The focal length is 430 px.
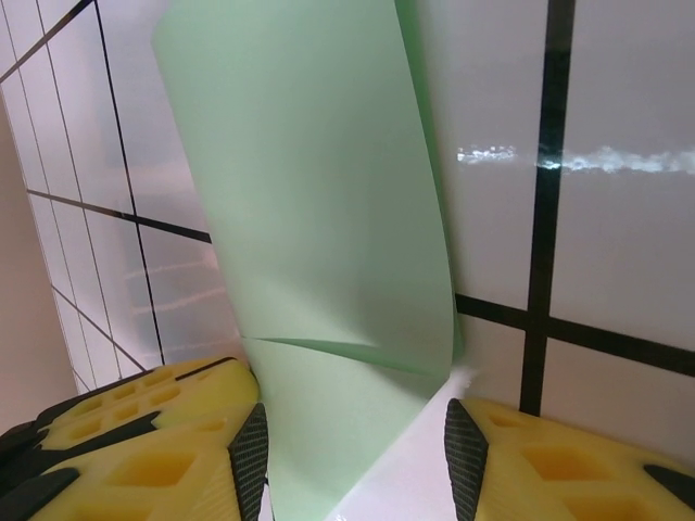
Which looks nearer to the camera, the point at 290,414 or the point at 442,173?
the point at 442,173

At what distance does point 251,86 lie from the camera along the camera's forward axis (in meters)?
0.119

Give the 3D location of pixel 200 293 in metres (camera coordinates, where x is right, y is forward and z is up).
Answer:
(-0.062, 0.180, -0.012)

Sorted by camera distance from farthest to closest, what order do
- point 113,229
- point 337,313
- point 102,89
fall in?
point 113,229, point 102,89, point 337,313

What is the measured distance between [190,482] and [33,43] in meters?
0.336

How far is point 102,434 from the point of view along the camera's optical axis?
124mm

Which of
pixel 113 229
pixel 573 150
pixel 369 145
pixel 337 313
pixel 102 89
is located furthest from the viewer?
pixel 113 229

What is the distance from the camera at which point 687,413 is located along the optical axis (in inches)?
2.49

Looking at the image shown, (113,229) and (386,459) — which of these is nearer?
(386,459)

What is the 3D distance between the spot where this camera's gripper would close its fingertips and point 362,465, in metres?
0.039

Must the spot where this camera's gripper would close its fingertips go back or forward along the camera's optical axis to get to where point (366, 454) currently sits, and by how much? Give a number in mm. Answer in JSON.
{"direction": "forward", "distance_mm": 28}

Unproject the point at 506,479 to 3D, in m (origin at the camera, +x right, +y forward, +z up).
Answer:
(0.025, 0.066, -0.033)

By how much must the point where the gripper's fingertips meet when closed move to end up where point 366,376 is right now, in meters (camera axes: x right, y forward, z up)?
(0.003, 0.020, 0.005)

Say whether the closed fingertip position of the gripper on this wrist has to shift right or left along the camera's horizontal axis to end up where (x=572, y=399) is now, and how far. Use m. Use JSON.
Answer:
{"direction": "right", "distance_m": 0.038}

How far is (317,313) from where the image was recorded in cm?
12.3

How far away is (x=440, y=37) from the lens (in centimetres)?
7.7

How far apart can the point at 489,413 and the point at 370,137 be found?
6.2 centimetres

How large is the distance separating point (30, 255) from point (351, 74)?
57.3cm

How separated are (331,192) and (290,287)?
0.036m

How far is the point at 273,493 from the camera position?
6.80 inches

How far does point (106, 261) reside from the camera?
27.3 cm

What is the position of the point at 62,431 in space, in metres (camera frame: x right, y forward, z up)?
(-0.090, 0.135, -0.053)

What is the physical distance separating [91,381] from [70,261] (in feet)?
0.436

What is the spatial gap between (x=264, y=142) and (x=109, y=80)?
12.8 cm

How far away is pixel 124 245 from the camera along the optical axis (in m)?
0.240

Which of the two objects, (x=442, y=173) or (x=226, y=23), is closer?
(x=442, y=173)

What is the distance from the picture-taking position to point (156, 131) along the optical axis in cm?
17.3
